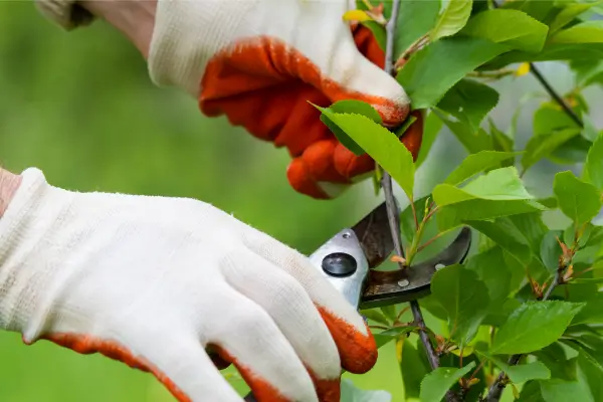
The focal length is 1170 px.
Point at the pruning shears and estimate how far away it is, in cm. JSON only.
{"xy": [370, 254], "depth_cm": 66.7}
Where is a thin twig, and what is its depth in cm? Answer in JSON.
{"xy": [555, 95], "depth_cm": 75.4}
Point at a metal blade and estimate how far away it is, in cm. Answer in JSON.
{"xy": [412, 276], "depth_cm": 62.6}
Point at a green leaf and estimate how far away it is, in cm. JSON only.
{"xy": [443, 67], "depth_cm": 63.1}
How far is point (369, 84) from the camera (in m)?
0.68
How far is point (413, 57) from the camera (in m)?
0.65
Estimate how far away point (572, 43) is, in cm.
63.9
